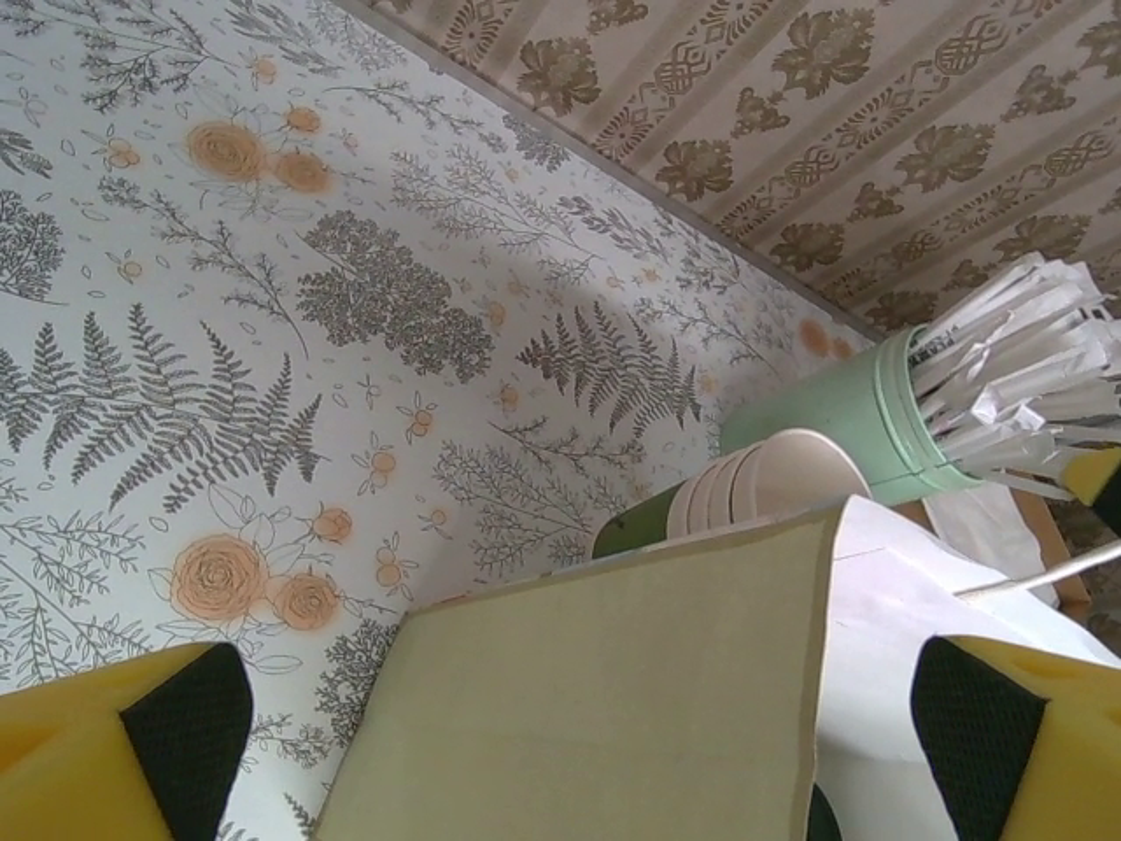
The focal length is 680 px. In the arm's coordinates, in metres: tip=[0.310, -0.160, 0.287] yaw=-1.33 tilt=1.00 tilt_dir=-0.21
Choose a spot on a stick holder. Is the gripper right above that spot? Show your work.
Stick holder: at (841, 414)
Spot straight below the gripper: (238, 706)
Offset right in the picture ≈ 0.310 m
Offset up in the picture ≈ 0.169 m
Picture right, in the arm's axes = (cos(yaw), sin(yaw)) = (cos(-1.33), sin(-1.33)) = (0.238, -0.971)
Picture up, in the arm's axes = (-sin(yaw), cos(yaw)) = (0.971, 0.238)
Move = offset right × picture right + offset up × picture up = 0.310 × (0.238, -0.971) + 0.169 × (0.971, 0.238) = (0.238, -0.261) m
New position = tip + move = (0.310, -0.160) + (0.238, -0.261) = (0.548, -0.421) m
Length of the move = √(0.238² + (-0.261)²) = 0.353 m
Lined up (within 0.02 m)? 0.353 ≥ 0.02, so no
